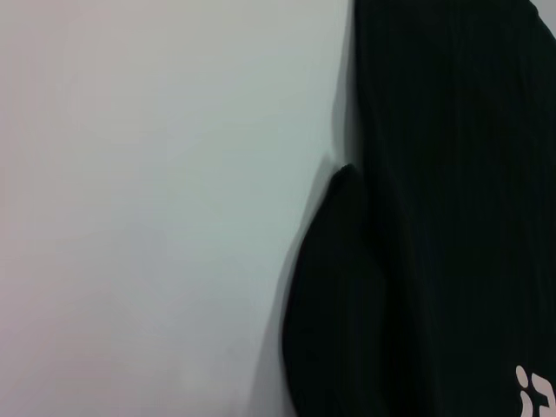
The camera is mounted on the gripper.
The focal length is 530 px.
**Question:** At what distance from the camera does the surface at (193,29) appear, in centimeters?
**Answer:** 22.1 cm from the camera.

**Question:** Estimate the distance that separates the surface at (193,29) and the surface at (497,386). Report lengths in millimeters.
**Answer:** ~253 mm

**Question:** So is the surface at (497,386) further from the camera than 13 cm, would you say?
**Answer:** yes

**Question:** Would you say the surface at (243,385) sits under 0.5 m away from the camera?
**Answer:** yes

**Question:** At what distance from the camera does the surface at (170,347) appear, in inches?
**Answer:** Its depth is about 6.8 in.

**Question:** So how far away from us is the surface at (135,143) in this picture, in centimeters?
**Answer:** It's roughly 18.4 cm from the lens.

